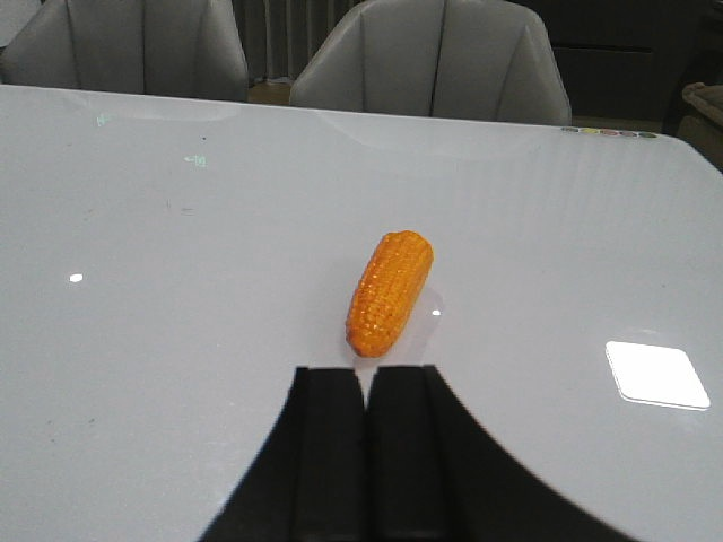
Not the pixel distance, the real one: how far is the surface at 341,122 from the surface at 705,285, in cm?

52.1 centimeters

Is it the case that the surface at 374,381 is closer to the camera than the surface at 199,60? Return a boolean.

true

What's the z-distance of the surface at 529,95 from the camera, in cm?

91.5 centimeters

does the surface at 341,122 sit further than 200 centimeters away from the lens
Return a boolean.

false

For this image, determine the depth of the surface at 149,53. (in cm)

118.6 centimeters

